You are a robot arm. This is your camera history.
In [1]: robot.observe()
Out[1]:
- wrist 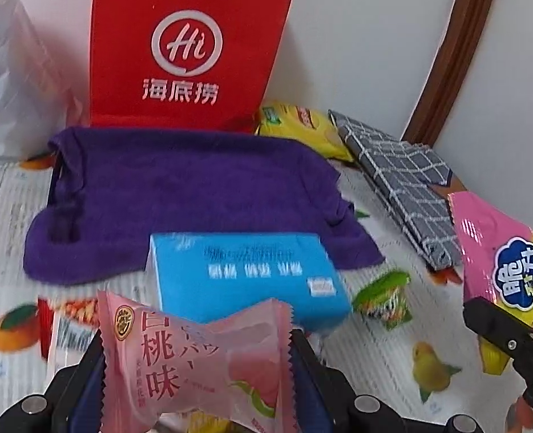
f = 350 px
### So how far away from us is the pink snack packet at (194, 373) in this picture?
Approx. 0.092 meters

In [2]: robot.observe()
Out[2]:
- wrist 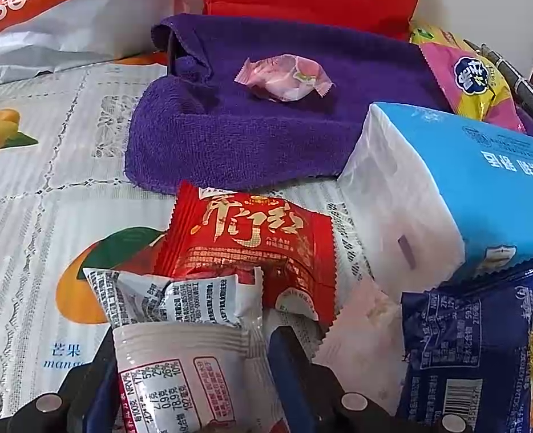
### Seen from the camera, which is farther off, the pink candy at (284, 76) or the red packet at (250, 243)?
The pink candy

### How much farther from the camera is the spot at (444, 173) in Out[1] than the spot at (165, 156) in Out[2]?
0.494 meters

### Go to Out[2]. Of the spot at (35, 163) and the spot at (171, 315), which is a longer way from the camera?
The spot at (35, 163)

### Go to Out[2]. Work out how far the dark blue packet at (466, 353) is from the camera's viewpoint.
Approx. 0.085 meters

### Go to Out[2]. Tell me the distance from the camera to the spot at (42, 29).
Approx. 0.227 meters

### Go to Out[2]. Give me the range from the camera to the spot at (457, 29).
Approx. 0.464 meters

